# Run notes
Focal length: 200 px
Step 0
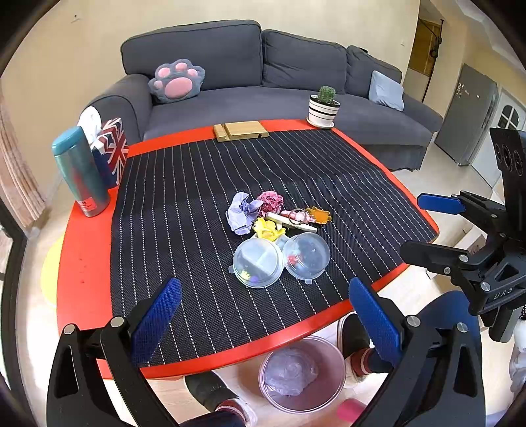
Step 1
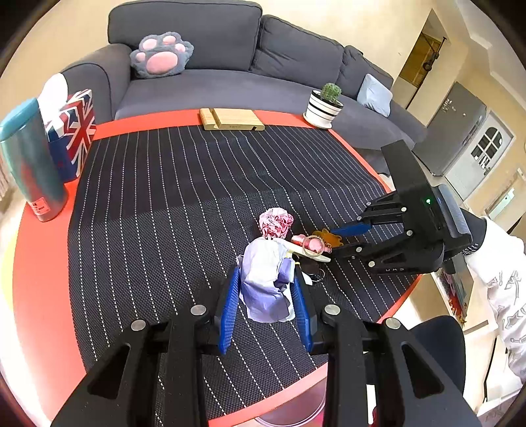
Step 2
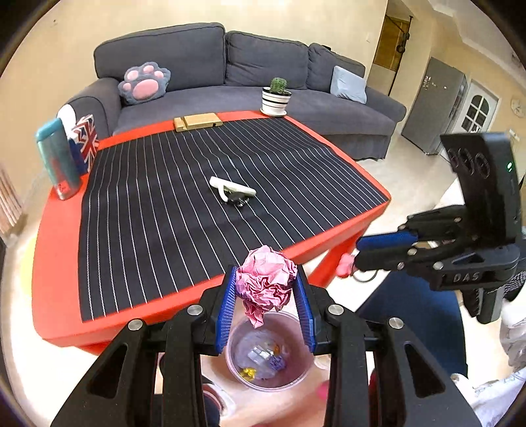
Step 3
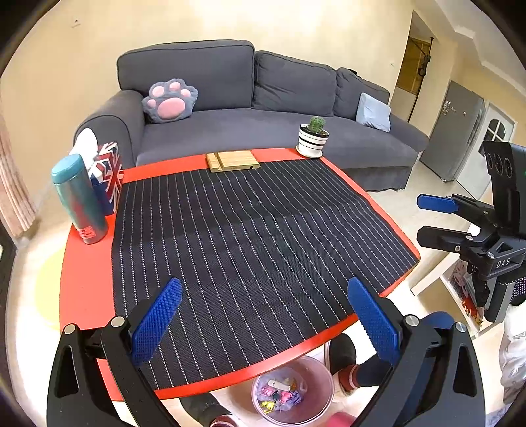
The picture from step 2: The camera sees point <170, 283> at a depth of 208 mm.
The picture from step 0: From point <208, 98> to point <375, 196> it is 852 mm.
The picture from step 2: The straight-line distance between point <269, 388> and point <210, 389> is 181 mm.
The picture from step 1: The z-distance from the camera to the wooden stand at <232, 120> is 371 mm.
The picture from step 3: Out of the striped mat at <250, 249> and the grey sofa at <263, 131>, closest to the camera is the striped mat.
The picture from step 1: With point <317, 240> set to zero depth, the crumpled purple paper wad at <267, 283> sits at -113 mm.
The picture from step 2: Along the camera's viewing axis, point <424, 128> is 2308 mm out.
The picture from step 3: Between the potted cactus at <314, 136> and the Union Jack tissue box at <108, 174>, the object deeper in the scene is the potted cactus.
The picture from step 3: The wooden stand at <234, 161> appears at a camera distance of 500 mm.
